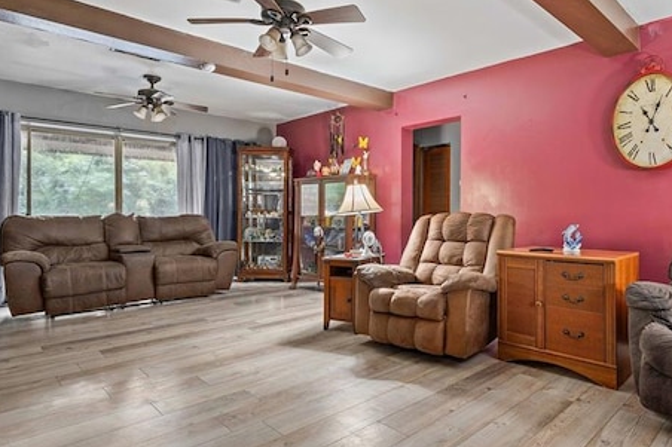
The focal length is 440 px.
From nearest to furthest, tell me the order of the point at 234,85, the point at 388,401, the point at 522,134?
the point at 388,401, the point at 522,134, the point at 234,85

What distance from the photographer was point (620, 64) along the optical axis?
10.3 ft

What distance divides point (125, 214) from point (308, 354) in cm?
407

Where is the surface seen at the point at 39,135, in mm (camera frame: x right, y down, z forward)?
(-3528, -1064, 5730)

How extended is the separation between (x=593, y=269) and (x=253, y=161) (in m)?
5.36

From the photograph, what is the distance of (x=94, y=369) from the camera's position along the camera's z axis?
3096mm

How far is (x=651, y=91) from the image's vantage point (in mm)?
2916

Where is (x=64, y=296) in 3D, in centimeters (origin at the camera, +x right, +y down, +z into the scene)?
(-262, 71, 464)

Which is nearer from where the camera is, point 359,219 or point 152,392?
point 152,392

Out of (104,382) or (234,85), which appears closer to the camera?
(104,382)

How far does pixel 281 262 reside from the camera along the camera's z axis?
6.63 meters

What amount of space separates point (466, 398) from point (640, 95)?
2537 millimetres

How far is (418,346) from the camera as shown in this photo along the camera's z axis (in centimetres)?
299

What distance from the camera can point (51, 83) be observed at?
5.48 metres

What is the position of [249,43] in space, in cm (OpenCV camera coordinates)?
(-74, -159, 395)

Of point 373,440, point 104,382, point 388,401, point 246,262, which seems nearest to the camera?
point 373,440

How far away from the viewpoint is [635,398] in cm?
226

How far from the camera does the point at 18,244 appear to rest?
16.2 feet

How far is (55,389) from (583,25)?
3997mm

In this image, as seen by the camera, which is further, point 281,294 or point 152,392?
point 281,294

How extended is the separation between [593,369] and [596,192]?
1.50m

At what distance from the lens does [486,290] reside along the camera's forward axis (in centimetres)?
295

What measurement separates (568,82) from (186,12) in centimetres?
306
